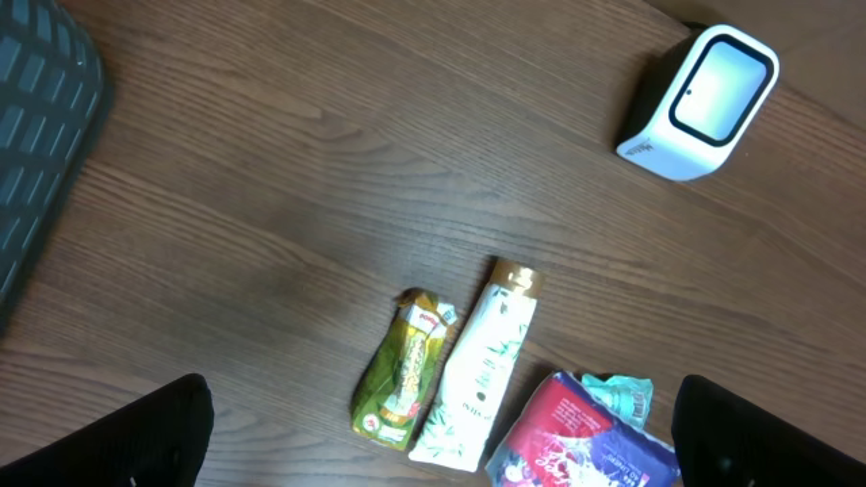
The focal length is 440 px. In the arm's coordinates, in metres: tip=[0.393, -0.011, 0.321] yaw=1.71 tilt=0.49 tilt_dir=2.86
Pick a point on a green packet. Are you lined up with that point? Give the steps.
Green packet: at (393, 387)
Going straight down, the gripper lands at: (361, 275)
Offset right in the image ~ 0.025 m
Offset up in the image ~ -0.095 m
Image right, in the arm's axes = (cos(yaw), sin(yaw)) = (cos(1.71), sin(1.71)) = (-0.139, 0.990)
Image up, in the arm's axes = (-sin(yaw), cos(yaw)) = (-0.990, -0.139)
Move = offset right * image right + offset up * image up = 0.025 * (-0.139, 0.990) + (-0.095) * (-0.990, -0.139) = (0.091, 0.038) m
Goal = tip + move = (0.393, -0.011) + (0.091, 0.038) = (0.484, 0.027) m
Length of the move = sqrt(0.091**2 + 0.038**2) = 0.099 m
Lined up (within 0.02 m)? 0.099 >= 0.02, so no
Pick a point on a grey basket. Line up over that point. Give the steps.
Grey basket: at (56, 92)
Going straight down, the gripper lands at: (361, 275)
Offset right in the image ~ -0.212 m
Offset up in the image ~ 0.134 m
Image right, in the arm's axes = (cos(yaw), sin(yaw)) = (cos(1.71), sin(1.71)) = (-0.139, 0.990)
Image up, in the arm's axes = (-sin(yaw), cos(yaw)) = (-0.990, -0.139)
Move = offset right * image right + offset up * image up = -0.212 * (-0.139, 0.990) + 0.134 * (-0.990, -0.139) = (-0.103, -0.229) m
Goal = tip + move = (0.393, -0.011) + (-0.103, -0.229) = (0.290, -0.240) m
Length of the move = sqrt((-0.103)**2 + (-0.229)**2) = 0.251 m
Lined up before moving (within 0.02 m)? 0.251 >= 0.02, so no
